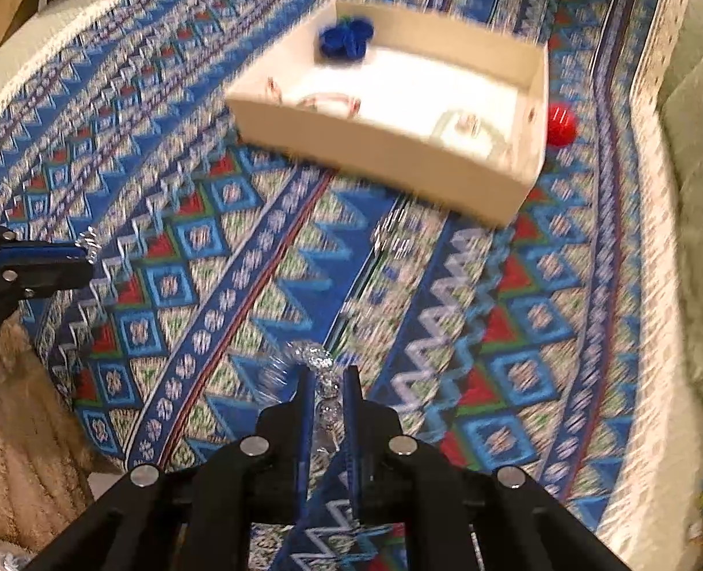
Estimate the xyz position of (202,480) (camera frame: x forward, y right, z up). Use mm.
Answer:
(63, -31, -42)

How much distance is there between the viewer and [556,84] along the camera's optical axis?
0.272 metres

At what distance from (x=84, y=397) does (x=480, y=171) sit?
0.911ft

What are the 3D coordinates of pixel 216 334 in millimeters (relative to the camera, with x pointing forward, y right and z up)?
(186, -75, -27)

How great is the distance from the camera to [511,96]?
0.260 meters

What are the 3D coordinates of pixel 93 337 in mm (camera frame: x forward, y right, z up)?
(186, -169, -34)

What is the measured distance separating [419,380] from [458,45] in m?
0.283

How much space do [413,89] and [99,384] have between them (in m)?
0.321

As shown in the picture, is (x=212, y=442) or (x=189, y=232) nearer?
(x=212, y=442)

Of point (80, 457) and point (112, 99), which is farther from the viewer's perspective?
point (112, 99)

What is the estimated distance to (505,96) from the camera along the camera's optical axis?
0.259 meters

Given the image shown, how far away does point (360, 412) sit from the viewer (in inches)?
3.74

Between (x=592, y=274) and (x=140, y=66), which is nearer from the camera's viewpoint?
(x=592, y=274)

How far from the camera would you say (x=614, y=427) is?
152mm

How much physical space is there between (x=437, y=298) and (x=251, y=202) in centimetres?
13.0

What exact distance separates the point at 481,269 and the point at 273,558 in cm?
19.9

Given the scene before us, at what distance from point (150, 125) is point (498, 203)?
0.296m

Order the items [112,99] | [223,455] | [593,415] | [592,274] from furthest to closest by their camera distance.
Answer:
[112,99]
[592,274]
[593,415]
[223,455]

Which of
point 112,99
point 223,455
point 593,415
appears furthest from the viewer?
point 112,99

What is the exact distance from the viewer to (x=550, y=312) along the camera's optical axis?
0.184 meters

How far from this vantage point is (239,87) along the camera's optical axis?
206 millimetres

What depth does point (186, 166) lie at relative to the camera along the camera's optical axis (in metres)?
0.237

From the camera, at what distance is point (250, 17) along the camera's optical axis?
1.100 ft
